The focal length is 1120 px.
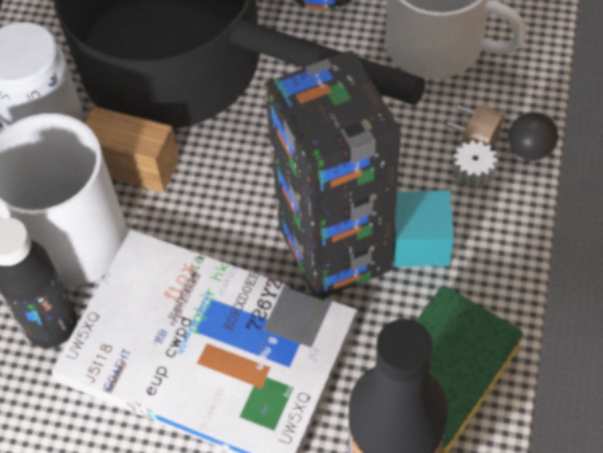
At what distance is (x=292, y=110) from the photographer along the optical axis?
0.73 m

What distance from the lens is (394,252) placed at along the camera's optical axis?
0.88 meters

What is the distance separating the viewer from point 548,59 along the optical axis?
986mm

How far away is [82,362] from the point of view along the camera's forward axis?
32.90 inches

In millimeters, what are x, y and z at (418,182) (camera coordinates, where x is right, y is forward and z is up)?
(96, 927, 36)

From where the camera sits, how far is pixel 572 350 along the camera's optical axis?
1795mm

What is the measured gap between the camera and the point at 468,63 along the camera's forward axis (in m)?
0.98

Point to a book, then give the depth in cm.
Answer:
(208, 350), 83.7 cm

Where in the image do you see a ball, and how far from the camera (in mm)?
(532, 136), 903 mm

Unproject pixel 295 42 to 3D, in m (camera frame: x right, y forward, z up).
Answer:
(-0.005, 0.872, 0.144)

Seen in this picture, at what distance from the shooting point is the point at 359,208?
0.78 m

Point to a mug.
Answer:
[51,177]

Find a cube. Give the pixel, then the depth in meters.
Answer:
(422, 229), 0.855 meters

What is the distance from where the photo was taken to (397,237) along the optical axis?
2.797ft
